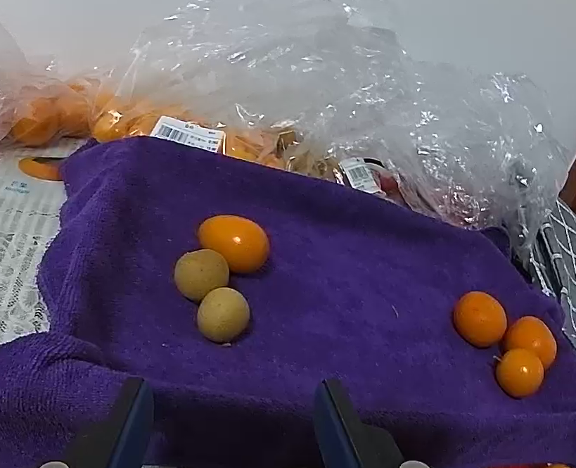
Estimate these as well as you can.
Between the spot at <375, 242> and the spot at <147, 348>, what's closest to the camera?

spot at <147, 348>

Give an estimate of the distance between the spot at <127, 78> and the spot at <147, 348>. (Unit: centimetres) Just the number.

26.1

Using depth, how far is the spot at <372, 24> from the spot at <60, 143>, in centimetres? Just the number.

34.1

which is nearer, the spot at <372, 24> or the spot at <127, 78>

spot at <127, 78>

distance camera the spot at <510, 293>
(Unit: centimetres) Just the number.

32.9

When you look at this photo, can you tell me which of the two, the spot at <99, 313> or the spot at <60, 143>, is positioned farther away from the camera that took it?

spot at <60, 143>

